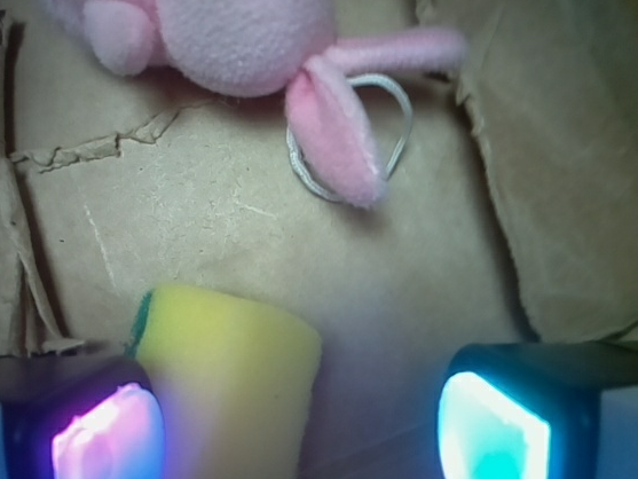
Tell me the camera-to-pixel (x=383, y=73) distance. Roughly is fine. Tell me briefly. Pixel (x=383, y=73) has a depth from the camera of 8 centimeters.
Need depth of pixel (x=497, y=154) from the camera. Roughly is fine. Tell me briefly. From the lens, pixel (x=497, y=154) is about 9 centimeters away.
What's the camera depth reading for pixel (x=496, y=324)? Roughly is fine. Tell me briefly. Measured from the camera, pixel (x=496, y=324) is 9 centimeters away.
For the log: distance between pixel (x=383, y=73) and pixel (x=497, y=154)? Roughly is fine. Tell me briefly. The straight-line distance between pixel (x=383, y=73) and pixel (x=497, y=154) is 3 centimeters.
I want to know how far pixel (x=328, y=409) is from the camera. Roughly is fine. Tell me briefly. Pixel (x=328, y=409) is at a depth of 9 centimeters.
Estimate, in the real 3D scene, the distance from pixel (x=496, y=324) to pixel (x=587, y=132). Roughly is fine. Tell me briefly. distance from pixel (x=496, y=324) to pixel (x=587, y=132) is roughly 6 centimeters
